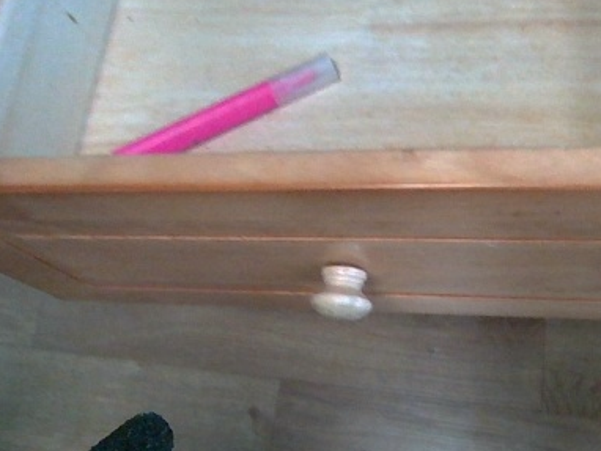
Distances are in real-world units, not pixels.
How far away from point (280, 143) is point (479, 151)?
0.159m

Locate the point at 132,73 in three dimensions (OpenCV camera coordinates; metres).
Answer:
(-0.093, -0.084, 0.369)

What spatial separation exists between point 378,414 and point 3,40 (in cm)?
40.1

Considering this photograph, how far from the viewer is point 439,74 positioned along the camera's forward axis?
12.55 inches

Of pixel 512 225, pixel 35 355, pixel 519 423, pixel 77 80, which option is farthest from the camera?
pixel 35 355

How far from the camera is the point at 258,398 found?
57.9 cm

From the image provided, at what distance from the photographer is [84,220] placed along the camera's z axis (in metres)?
0.240

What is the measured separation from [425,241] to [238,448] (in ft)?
1.358

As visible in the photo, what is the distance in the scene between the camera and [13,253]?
28.9 cm

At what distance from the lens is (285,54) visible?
34.8cm

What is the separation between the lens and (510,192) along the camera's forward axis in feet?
0.575

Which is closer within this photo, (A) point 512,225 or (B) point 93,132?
(A) point 512,225

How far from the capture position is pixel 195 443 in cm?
57.7

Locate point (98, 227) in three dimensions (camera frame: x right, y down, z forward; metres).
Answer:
(-0.076, 0.001, 0.243)

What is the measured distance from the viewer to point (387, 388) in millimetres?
550

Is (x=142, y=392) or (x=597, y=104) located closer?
(x=597, y=104)

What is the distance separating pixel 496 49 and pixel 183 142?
0.164 m

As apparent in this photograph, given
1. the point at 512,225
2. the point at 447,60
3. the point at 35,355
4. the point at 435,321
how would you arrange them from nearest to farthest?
the point at 512,225 → the point at 447,60 → the point at 435,321 → the point at 35,355

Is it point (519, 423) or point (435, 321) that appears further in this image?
point (435, 321)

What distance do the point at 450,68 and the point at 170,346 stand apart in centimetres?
42.0

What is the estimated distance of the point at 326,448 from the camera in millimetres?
542

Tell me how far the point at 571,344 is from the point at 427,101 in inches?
12.49

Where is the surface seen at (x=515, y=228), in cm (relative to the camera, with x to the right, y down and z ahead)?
(6.9, 0.1, 19.7)
